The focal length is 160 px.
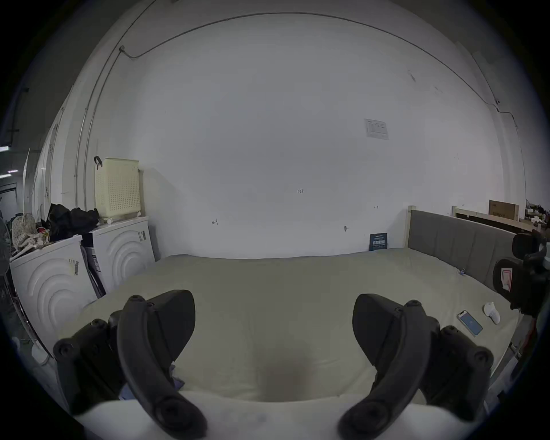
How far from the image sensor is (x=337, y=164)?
1.08 metres

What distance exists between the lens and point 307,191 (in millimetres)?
1123

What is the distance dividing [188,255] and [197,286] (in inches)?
20.86

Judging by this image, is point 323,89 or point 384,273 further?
point 323,89

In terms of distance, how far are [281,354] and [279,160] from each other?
108.9 centimetres

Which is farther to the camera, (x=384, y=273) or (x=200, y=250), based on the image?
(x=200, y=250)

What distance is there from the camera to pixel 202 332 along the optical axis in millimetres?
435

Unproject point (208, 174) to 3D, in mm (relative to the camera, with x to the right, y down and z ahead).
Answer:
(-502, -346, 1123)

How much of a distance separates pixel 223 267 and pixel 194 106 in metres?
1.29

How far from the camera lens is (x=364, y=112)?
1.00 metres

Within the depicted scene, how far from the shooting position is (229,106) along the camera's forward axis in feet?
3.36

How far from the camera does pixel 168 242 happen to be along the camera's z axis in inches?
48.39

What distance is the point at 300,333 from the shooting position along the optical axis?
1.459 feet

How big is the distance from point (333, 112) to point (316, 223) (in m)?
0.87

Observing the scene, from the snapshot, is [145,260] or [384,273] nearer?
[384,273]

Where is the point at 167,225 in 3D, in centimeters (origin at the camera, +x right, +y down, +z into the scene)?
(-93.3, 3.9, 120.4)

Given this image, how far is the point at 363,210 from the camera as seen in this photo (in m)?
1.13

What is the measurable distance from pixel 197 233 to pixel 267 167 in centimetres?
75.1

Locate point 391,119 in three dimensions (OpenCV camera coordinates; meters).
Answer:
(1.006, -0.878, 0.990)

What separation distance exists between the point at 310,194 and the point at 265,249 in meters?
0.52

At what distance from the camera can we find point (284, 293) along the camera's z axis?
69.1cm
